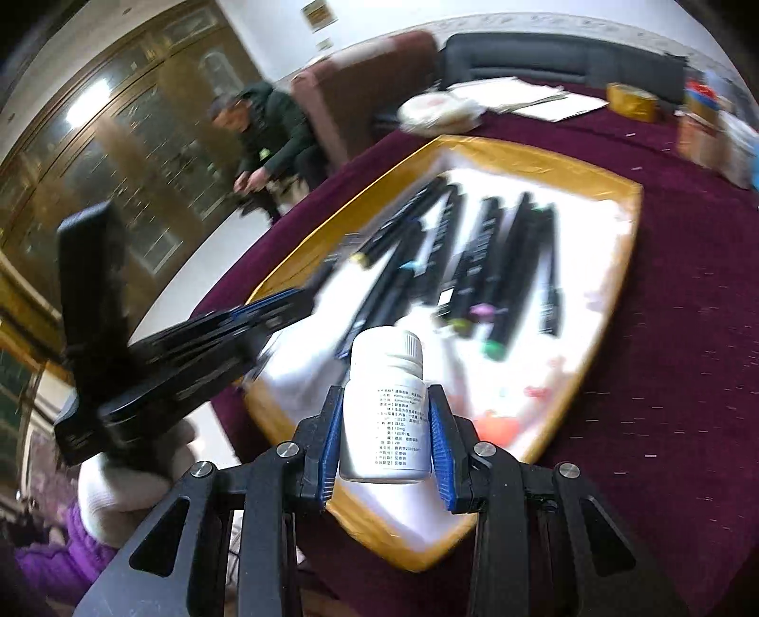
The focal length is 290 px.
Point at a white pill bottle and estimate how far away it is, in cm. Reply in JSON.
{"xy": [386, 408], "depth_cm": 9.7}
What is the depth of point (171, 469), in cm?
11.4
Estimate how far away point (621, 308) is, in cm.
14.8
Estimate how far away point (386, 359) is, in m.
0.110
